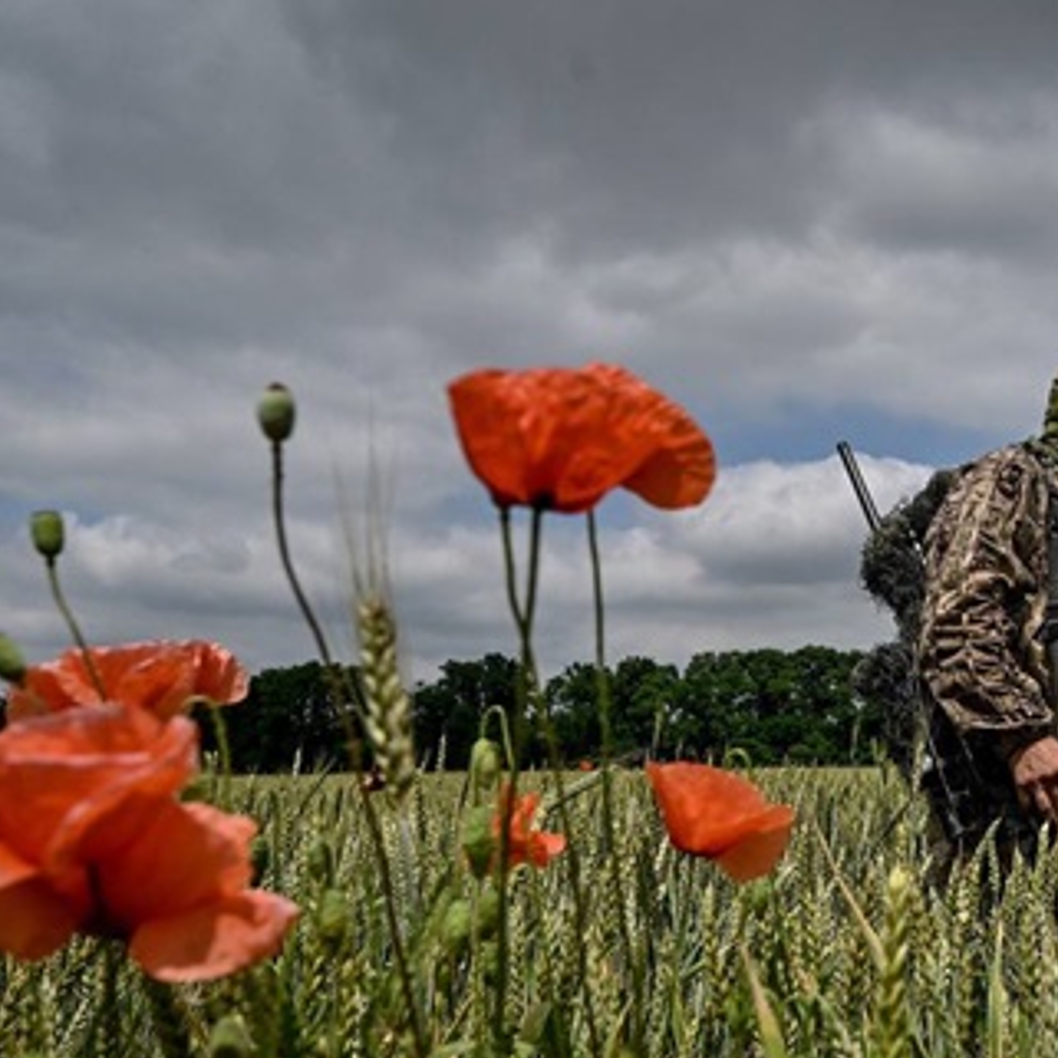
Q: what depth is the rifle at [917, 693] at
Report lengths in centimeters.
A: around 333.6 centimeters
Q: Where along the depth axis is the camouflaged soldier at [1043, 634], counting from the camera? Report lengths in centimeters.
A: around 332.6 centimeters
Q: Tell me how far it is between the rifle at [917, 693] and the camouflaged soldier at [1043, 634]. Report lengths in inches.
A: around 9.5 inches
